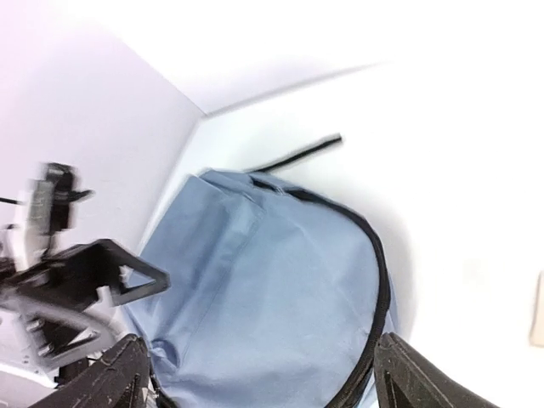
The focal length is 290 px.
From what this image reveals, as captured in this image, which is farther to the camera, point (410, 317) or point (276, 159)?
point (276, 159)

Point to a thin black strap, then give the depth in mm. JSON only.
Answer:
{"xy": [297, 154], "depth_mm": 536}

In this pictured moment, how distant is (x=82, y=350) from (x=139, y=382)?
0.112 metres

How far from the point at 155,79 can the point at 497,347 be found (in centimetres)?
97.6

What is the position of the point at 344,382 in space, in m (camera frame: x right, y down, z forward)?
(0.065, 0.148, 0.207)

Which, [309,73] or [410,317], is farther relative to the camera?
[309,73]

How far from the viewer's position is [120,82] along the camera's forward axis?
70.9 centimetres

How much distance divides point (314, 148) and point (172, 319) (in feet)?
1.205

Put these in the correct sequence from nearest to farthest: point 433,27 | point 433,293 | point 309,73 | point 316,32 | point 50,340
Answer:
point 50,340
point 433,293
point 433,27
point 316,32
point 309,73

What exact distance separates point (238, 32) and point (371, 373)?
0.679m

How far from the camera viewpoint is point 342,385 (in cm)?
20.7

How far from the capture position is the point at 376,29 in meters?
0.474

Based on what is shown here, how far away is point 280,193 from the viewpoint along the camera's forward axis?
0.359m

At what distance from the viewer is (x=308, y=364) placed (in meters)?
0.234

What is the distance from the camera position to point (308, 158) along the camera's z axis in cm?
51.3

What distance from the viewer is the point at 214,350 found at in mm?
290

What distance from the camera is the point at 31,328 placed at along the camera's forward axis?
5.61 inches

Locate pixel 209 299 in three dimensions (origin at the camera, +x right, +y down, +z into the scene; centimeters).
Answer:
(-6.6, 11.1, 32.7)
